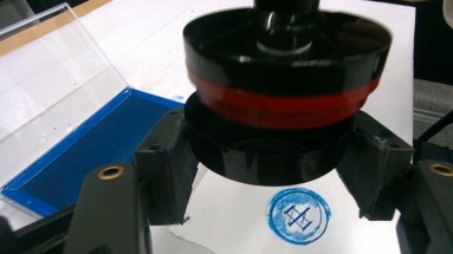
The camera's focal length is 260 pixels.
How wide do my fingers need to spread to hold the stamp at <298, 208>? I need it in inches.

1.6

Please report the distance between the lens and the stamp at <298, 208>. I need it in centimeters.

18.5

